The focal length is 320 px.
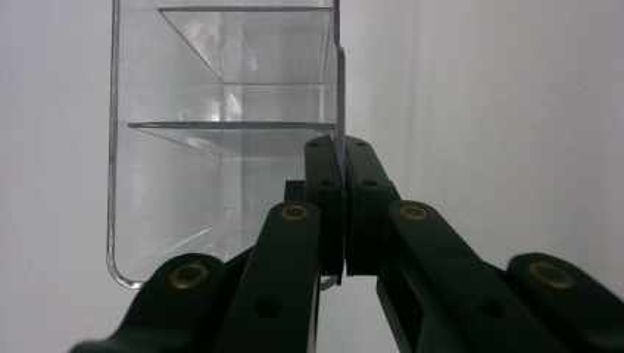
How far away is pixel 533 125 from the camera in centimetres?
18.1

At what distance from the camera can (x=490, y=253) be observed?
0.186 metres

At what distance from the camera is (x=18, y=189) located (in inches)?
8.98

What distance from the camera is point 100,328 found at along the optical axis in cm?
22.3

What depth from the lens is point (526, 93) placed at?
0.182 metres

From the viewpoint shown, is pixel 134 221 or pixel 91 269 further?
pixel 91 269

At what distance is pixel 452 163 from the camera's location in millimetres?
188

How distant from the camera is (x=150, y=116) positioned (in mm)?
133

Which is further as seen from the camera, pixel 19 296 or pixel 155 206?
pixel 19 296

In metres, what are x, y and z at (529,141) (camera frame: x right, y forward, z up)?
(0.124, 0.182, 0.020)

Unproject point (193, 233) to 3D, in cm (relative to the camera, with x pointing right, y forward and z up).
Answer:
(-6.5, 17.4, -3.1)

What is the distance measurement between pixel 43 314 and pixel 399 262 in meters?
0.278

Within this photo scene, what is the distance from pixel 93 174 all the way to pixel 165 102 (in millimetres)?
114

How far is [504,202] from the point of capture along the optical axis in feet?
0.605

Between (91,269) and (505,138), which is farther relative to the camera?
(91,269)

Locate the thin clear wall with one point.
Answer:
(339, 138)

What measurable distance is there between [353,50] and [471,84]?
0.072 metres

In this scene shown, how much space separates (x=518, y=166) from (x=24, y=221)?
332mm
